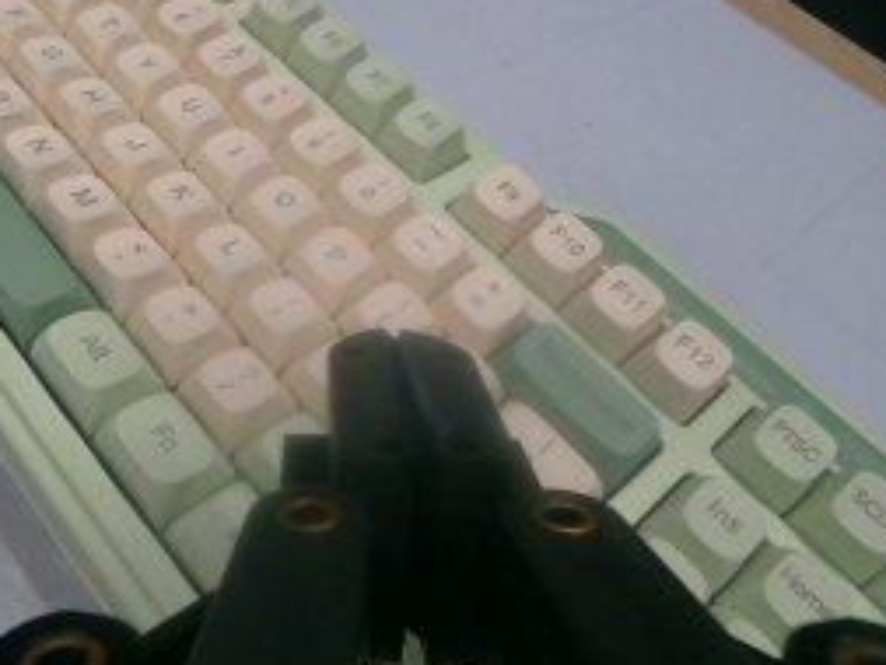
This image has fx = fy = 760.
What's the camera depth reading for the keyboard? [m] A rough figure will do. Answer in a sentence.
=> I'd say 0.17 metres.
Longest side of the Shift key at (558, 376) — how long? [m] A rough figure will do. Tell me briefly.
=> Best guess, 0.04 metres.
